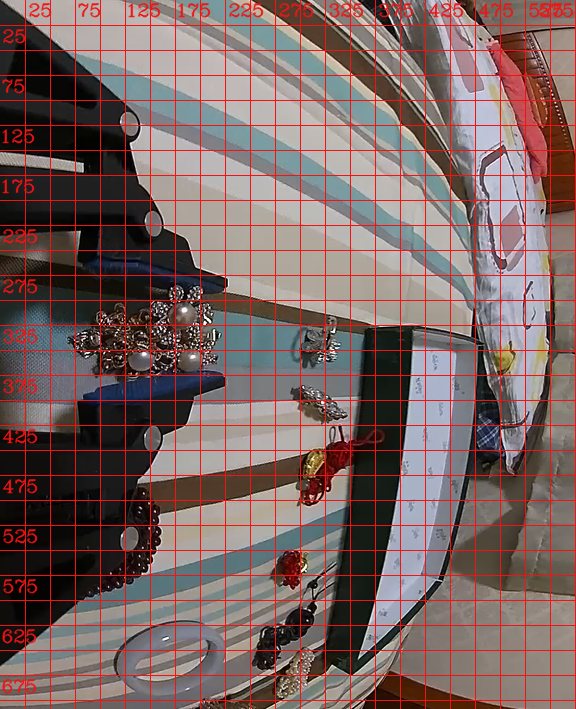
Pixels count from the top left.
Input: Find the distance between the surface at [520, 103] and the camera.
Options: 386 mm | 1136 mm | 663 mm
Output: 1136 mm
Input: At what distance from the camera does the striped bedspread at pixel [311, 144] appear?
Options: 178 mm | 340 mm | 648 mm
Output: 178 mm
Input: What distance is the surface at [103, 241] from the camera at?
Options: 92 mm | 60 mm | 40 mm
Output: 60 mm
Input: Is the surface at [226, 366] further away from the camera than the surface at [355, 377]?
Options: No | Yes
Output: No
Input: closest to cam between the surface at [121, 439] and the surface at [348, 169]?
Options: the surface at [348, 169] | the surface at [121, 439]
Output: the surface at [121, 439]
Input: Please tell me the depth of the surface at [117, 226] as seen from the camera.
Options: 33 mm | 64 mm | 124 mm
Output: 64 mm
